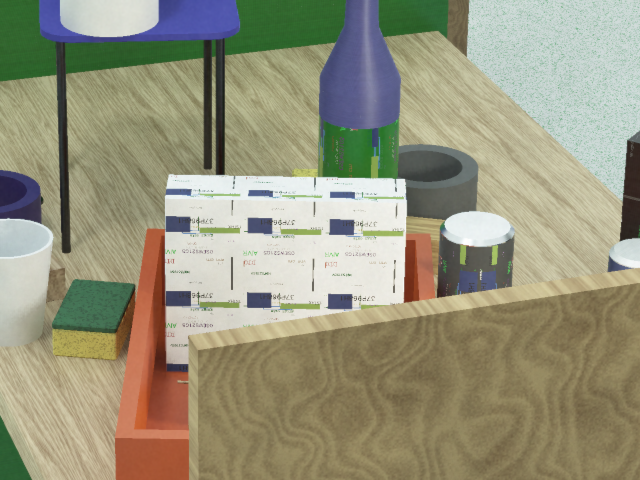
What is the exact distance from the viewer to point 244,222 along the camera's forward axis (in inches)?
87.25

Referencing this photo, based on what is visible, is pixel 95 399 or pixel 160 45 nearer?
pixel 95 399

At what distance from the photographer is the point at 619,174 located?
13.937ft

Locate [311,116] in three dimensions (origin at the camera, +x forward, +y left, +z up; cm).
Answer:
(280.4, 0.9, 13.4)

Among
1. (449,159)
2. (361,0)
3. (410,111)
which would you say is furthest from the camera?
(410,111)

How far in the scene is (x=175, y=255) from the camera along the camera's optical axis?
2.229 m

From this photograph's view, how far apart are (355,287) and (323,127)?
0.765 ft

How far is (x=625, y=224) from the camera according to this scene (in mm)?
2308

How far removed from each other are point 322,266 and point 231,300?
0.280 ft

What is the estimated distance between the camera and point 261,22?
9.703 ft

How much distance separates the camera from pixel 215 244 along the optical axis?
2.224 m

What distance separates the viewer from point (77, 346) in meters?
2.297

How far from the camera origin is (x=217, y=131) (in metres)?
2.454

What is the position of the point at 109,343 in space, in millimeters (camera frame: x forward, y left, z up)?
(2291, 186, -92)

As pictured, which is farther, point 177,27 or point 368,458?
point 177,27

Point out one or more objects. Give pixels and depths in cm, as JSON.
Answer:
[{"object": "box", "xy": [277, 251], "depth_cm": 222.7}]

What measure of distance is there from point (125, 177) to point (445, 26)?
0.554 meters

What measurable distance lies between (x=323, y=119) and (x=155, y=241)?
0.663 ft
